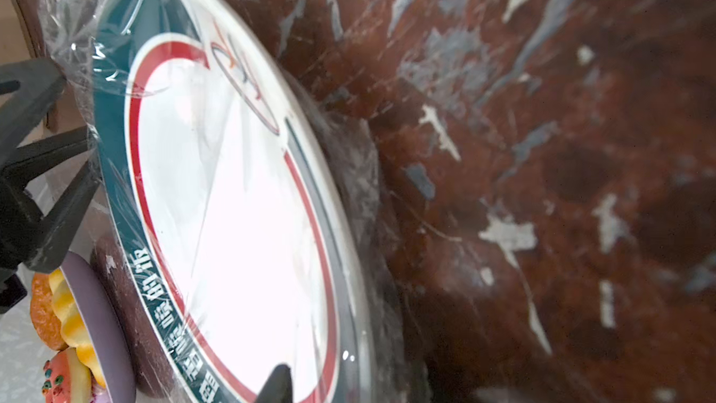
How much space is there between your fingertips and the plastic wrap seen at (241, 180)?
Looks like 66 mm.
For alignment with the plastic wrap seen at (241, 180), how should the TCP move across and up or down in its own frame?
Move the gripper 37 mm left and 33 mm up.
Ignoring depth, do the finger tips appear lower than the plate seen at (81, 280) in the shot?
Yes.
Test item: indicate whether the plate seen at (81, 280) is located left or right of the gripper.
Left, no doubt.
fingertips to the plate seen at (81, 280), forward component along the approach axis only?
206 mm forward.
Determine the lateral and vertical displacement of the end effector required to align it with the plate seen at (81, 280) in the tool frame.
The in-plane displacement from the gripper axis to the plate seen at (81, 280) amounts to 263 mm left and 155 mm down.
